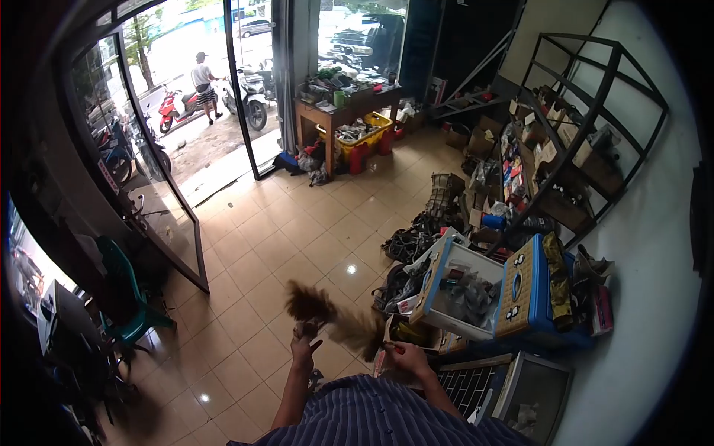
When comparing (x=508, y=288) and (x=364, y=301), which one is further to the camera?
(x=364, y=301)

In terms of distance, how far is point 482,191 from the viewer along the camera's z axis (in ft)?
7.902

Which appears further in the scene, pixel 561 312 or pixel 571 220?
pixel 571 220

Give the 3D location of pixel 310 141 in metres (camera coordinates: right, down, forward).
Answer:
(-0.603, -0.918, 2.539)

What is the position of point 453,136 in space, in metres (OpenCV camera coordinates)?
(1.491, -1.346, 3.319)

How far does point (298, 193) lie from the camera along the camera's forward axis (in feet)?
7.880

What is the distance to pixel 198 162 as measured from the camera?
9.914 ft

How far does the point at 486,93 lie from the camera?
3.159m

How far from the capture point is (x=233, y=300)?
1554 mm

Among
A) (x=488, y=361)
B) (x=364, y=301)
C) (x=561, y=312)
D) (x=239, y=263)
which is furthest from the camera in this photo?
(x=239, y=263)

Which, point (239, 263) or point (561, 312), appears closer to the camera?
point (561, 312)

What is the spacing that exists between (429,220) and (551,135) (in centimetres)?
139.4

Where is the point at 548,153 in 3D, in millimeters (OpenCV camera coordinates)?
(1168, -408, 1028)

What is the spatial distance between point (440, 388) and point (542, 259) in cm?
59.7

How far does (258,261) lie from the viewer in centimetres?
182.8

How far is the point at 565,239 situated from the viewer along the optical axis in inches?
36.24

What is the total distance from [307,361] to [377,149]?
2.594 m

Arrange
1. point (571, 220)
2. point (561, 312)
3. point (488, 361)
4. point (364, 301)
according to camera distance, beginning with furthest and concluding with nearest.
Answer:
1. point (364, 301)
2. point (571, 220)
3. point (488, 361)
4. point (561, 312)

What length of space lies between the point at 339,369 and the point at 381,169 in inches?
89.56

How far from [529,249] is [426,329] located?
89.1cm

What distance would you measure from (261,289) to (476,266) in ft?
5.042

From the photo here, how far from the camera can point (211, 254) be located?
1821 millimetres

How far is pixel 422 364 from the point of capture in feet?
1.590
